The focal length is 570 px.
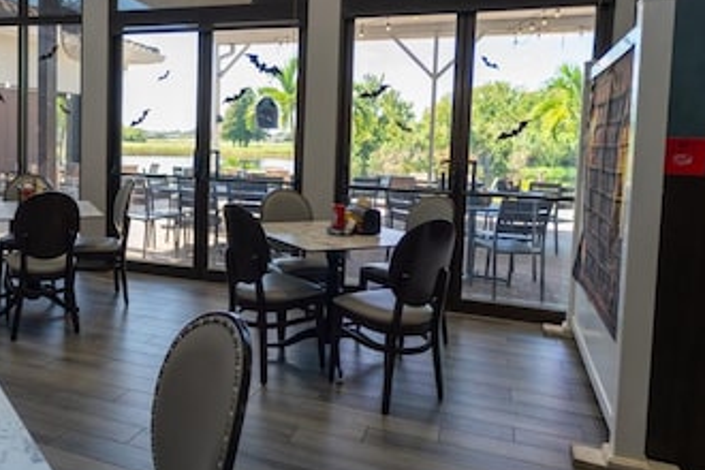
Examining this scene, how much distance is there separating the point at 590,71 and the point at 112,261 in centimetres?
371

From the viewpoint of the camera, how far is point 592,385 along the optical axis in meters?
3.50

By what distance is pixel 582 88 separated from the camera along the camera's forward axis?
4.30m

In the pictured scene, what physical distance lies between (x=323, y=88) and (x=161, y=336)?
2.33m

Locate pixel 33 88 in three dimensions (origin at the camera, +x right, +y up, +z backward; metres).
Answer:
(-3.23, 1.46, -5.15)

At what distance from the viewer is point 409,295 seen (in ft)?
9.93

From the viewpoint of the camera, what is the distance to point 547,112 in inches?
176

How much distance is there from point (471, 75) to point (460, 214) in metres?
1.07

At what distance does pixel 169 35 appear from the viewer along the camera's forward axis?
16.0 feet

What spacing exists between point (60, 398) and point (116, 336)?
0.88 meters

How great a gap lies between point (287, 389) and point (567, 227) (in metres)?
2.58

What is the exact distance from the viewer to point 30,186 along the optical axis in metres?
4.20

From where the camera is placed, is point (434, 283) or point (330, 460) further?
point (434, 283)

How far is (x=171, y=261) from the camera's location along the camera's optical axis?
17.3ft

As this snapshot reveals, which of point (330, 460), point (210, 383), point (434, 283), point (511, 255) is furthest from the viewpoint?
point (511, 255)

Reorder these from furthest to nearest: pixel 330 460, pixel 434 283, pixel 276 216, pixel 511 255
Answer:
pixel 511 255
pixel 276 216
pixel 434 283
pixel 330 460

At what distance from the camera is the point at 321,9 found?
4.52 meters

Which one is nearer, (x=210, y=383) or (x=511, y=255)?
(x=210, y=383)

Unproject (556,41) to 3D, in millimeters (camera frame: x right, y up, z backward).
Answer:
(1455, 1448, -4405)

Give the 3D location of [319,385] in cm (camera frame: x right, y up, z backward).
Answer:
(-22, -81, -327)

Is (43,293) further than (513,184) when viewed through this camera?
No

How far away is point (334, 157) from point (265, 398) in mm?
2243

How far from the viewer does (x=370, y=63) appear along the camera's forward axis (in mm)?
4664
